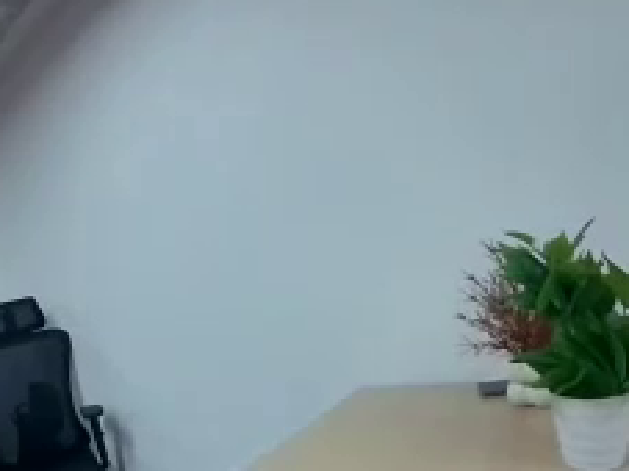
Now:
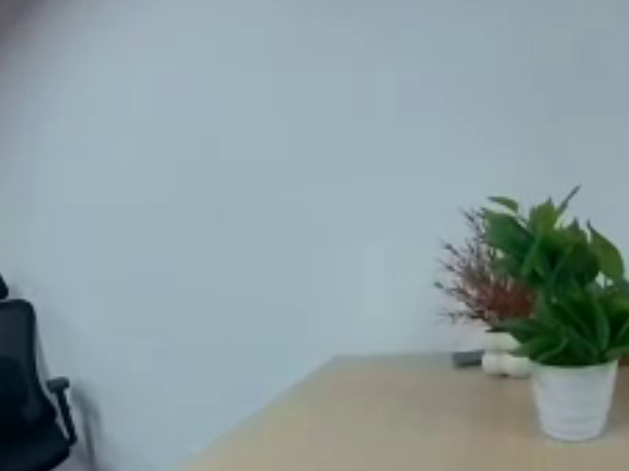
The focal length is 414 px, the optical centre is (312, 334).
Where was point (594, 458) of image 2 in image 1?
out of view
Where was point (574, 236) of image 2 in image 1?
[588, 269]
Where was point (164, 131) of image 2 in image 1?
[195, 168]
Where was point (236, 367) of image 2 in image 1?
[266, 396]
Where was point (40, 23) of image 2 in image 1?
[74, 64]
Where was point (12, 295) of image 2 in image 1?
[49, 324]
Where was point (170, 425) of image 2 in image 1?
[201, 453]
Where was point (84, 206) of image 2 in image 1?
[119, 240]
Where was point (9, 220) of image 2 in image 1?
[47, 252]
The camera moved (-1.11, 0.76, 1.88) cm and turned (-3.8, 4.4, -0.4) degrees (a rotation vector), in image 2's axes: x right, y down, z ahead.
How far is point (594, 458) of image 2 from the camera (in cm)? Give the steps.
Match in image 1: out of view, so can't triangulate
Depth by eye ≈ 39.5 cm
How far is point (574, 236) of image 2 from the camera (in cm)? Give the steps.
Match in image 1: (588, 269)
Lens distortion: too large to triangulate
Depth by eye ≈ 37.7 cm
